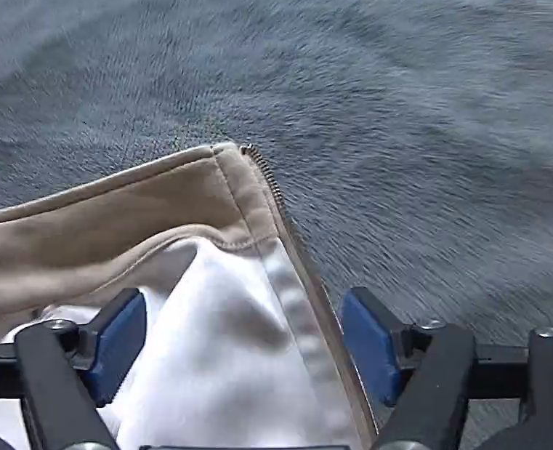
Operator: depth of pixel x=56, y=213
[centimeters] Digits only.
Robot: 24.3
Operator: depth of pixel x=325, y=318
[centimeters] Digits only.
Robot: 19.1
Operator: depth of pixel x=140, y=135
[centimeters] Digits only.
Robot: 28.2
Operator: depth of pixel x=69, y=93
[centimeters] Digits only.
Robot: 30.0
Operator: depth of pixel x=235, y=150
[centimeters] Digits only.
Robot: 24.2
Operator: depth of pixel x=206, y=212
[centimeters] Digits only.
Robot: 23.0
